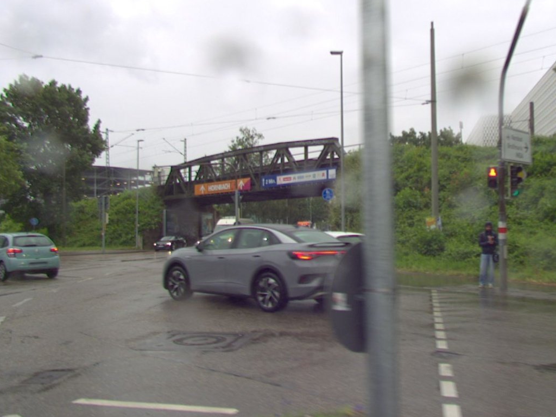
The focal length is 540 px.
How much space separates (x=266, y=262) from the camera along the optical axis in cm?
986

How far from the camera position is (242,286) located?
405 inches

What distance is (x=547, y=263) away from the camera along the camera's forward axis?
1614 cm

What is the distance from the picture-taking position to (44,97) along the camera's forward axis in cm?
5724

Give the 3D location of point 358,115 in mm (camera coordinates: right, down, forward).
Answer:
(428, -478, 2835)

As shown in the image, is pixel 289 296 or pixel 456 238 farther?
pixel 456 238

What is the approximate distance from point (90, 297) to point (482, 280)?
9.92 metres

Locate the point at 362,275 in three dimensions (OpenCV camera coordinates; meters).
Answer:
(1.50, 1.15, 9.45)

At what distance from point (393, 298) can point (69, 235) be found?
2154 inches

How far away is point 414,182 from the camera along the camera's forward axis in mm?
29867

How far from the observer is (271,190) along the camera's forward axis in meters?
46.7

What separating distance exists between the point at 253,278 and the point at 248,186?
3870cm

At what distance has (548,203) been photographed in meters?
21.0

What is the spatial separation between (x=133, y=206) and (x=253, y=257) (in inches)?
1938

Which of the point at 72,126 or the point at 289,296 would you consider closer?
the point at 289,296

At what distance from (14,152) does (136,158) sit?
13019 mm

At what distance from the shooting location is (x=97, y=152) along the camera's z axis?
6366 centimetres

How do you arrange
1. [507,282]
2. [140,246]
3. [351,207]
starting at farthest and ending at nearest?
[140,246] → [351,207] → [507,282]

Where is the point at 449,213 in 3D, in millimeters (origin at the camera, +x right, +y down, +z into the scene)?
(7932, 197, 24330)

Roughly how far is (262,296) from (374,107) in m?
7.53

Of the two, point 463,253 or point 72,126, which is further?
point 72,126

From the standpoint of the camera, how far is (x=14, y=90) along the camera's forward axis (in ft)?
198

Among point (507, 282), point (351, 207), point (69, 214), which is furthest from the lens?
point (69, 214)
